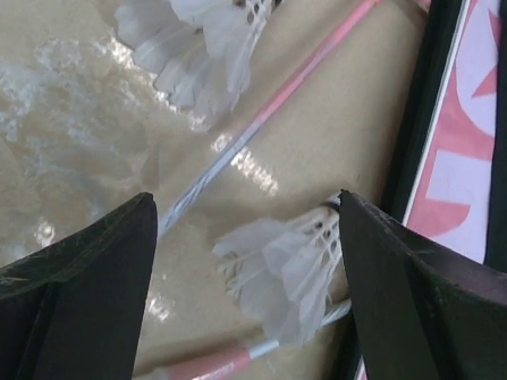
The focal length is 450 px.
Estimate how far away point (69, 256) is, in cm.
8.9
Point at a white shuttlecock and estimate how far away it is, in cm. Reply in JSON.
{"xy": [279, 266], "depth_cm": 20.4}
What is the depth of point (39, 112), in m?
0.204
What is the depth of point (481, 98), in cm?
25.1
